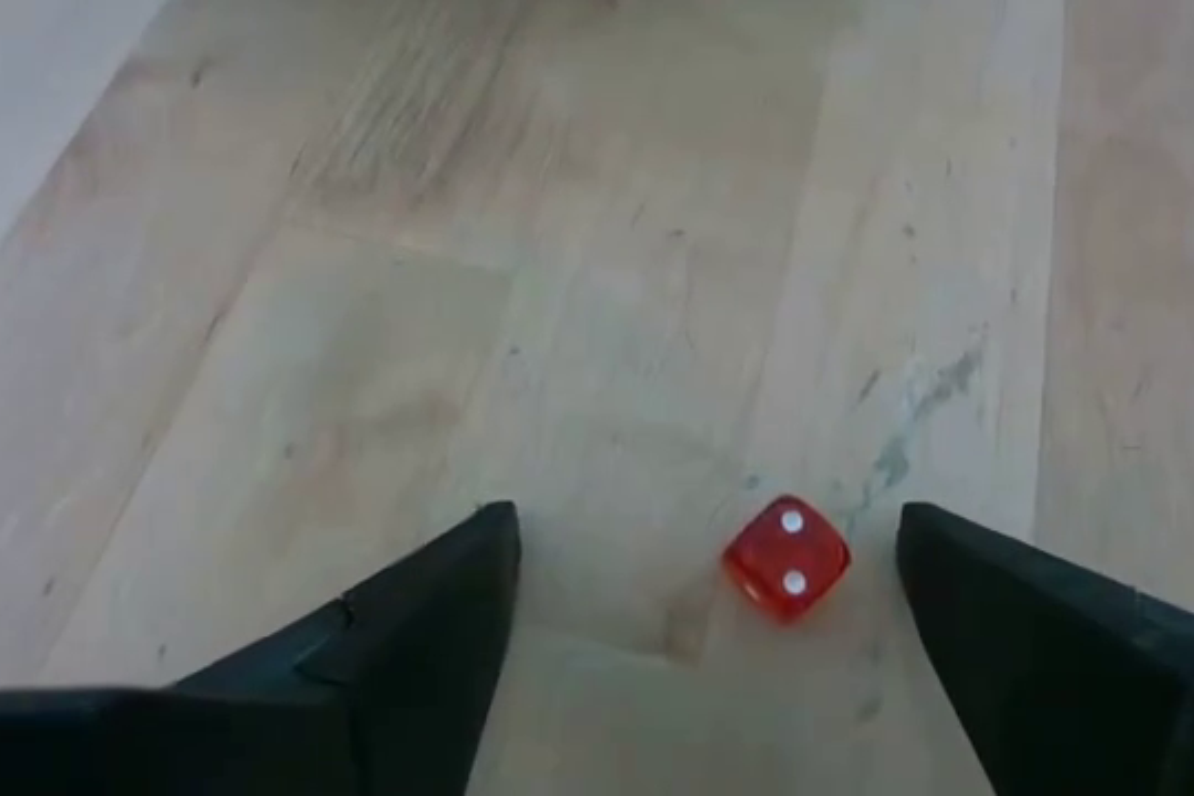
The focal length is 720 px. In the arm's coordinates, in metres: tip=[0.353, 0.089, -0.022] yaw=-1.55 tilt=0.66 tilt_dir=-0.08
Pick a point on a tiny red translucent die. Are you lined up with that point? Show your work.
Tiny red translucent die: pixel (788, 556)
Where the gripper would land if it went straight down: (709, 530)
Error right in the picture ≈ 0.008 m
Error up in the picture ≈ -0.005 m
Picture right, in the arm's axes = (cos(yaw), sin(yaw)) = (cos(-1.55), sin(-1.55)) = (0.021, -1.000)
Picture up, in the arm's axes = (-sin(yaw), cos(yaw)) = (1.000, 0.021)
Move = error right · picture right + error up · picture up = 0.008 · (0.021, -1.000) + (-0.005) · (1.000, 0.021) = (-0.005, -0.008) m
Goal = tip + move = (0.353, 0.089) + (-0.005, -0.008) = (0.348, 0.081) m
Length of the move = √((-0.005)² + (-0.008)²) = 0.009 m
Lined up (within 0.02 m)? 0.009 < 0.02, so yes
